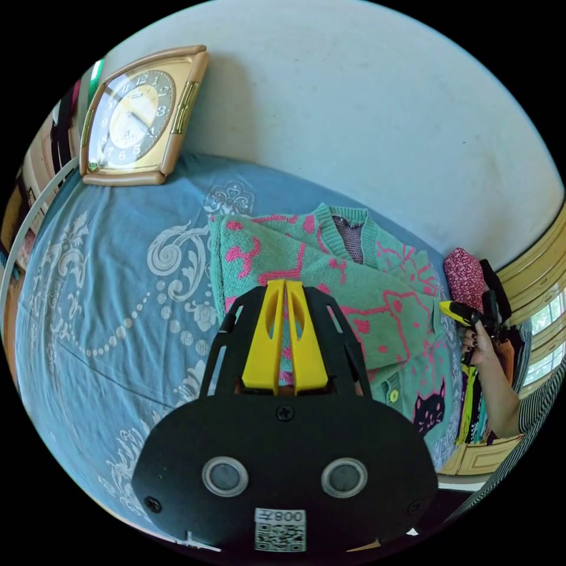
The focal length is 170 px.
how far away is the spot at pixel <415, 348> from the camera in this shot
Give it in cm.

31.3cm.

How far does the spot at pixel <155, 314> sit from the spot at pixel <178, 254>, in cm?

12.3cm.

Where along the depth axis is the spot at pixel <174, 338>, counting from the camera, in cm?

23.1cm.

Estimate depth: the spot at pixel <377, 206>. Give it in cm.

58.9cm.

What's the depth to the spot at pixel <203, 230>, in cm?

32.0cm.

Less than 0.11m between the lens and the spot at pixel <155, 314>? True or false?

False.

